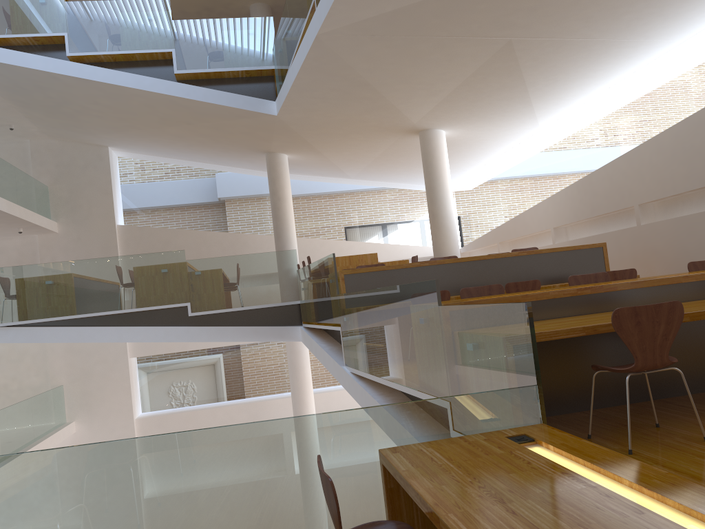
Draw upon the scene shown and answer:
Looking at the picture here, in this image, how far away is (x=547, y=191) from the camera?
10.1 metres

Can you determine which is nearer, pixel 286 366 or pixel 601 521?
pixel 601 521

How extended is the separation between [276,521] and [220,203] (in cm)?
1158

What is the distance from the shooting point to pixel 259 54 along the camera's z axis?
9.26 m

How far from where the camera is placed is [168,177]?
13.5 metres

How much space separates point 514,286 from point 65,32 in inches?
287

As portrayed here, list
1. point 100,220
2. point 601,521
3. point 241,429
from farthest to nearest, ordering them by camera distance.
point 100,220 > point 241,429 > point 601,521

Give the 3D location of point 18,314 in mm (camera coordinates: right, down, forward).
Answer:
(-4610, 688, 8421)

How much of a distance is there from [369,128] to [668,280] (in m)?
6.47

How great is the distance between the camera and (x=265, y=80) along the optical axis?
9.52 meters

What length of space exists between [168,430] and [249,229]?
464 cm

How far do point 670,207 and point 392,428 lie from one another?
6.16 metres

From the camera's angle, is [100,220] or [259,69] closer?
[259,69]

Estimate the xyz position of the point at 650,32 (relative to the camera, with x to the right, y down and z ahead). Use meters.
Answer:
(3.10, -2.42, 6.35)

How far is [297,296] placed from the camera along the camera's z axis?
907 cm

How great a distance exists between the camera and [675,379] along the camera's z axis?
402 cm

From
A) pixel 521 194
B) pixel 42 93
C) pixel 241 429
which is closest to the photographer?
pixel 241 429

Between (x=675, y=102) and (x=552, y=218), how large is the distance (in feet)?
10.1

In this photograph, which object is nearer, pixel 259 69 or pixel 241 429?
pixel 241 429

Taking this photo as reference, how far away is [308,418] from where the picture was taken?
8.73 feet

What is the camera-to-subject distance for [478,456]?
233 centimetres

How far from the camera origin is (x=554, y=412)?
3.87 m

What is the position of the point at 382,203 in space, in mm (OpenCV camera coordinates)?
(699, -1421, 14240)
